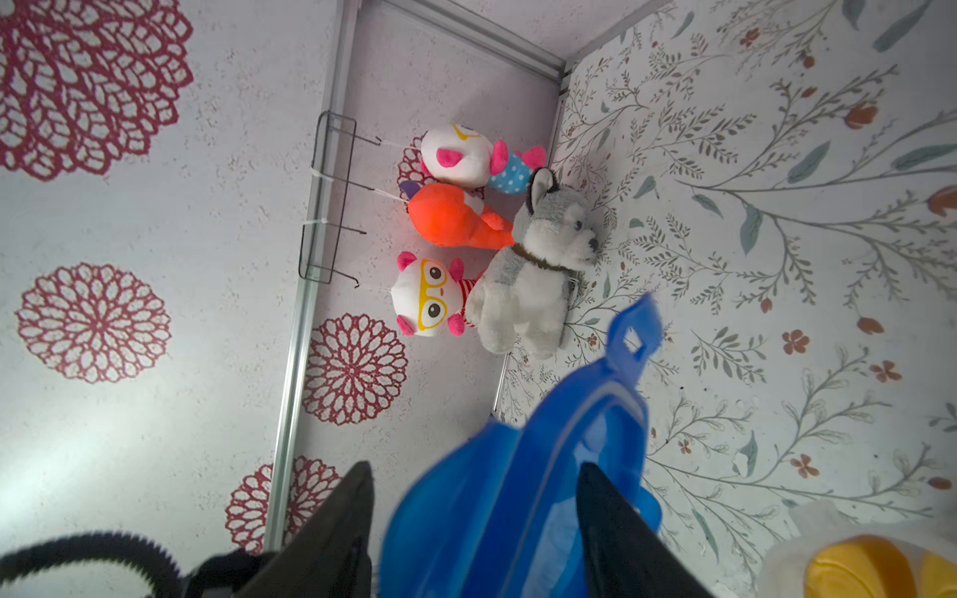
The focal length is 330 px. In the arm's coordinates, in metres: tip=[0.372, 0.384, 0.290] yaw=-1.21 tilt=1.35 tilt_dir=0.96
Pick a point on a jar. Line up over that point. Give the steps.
Jar: at (853, 559)
Spot straight below the gripper: (628, 484)
Error right in the picture ≈ 0.009 m
Error up in the picture ≈ -0.024 m
Picture right, in the arm's axes = (cos(yaw), sin(yaw)) = (cos(-1.21), sin(-1.21)) = (0.353, -0.936)
Picture up, in the arm's axes = (-sin(yaw), cos(yaw)) = (0.936, 0.353)
Move = error right · picture right + error up · picture up = 0.009 · (0.353, -0.936) + (-0.024) · (0.936, 0.353) = (-0.019, -0.017) m
Goal = tip + move = (0.372, 0.384) + (-0.019, -0.017) = (0.353, 0.367) m
Distance to move = √((-0.019)² + (-0.017)²) = 0.025 m
Lined up already (within 0.02 m)? 0.025 ≥ 0.02, so no
